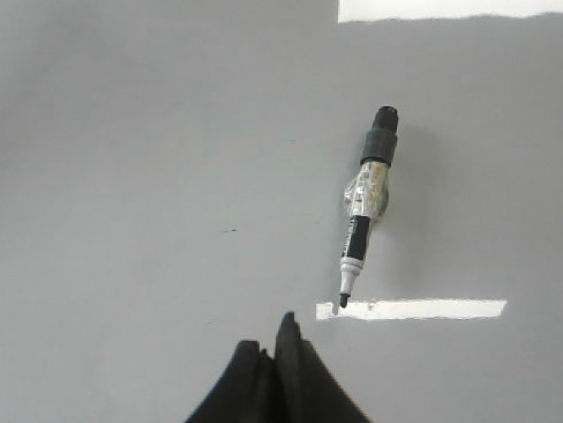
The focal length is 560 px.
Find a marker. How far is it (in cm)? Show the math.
Position in the image: (366, 193)
Edges: (346, 203), (384, 209)
Span in the image = sqrt((384 - 346)**2 + (209 - 203)**2) = 38 px
Real span ~ 2.5 cm
Distance from the camera = focal length * real span / span in the image = 560 * 2.5 / 38 = 36.8 cm
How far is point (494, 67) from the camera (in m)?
0.403
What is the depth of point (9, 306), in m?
0.373
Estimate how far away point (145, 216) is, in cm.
38.4
